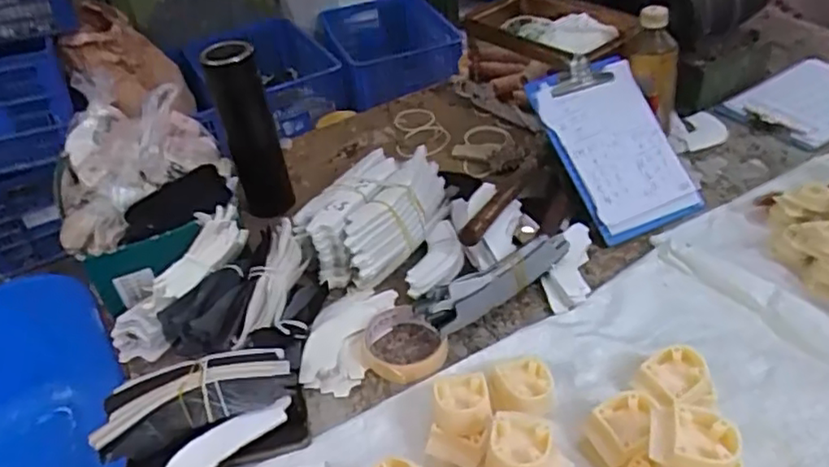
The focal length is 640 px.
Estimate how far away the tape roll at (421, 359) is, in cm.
65.6
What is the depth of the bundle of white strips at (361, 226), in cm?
78.8
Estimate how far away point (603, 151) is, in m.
0.804
